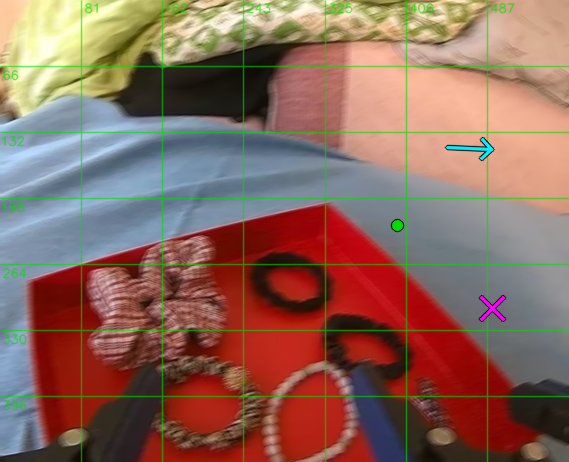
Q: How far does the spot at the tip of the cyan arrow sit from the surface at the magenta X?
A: 33.1 centimeters
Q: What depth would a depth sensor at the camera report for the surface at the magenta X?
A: 26.1 centimeters
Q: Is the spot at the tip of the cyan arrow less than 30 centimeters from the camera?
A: no
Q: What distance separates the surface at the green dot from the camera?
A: 34.4 centimeters
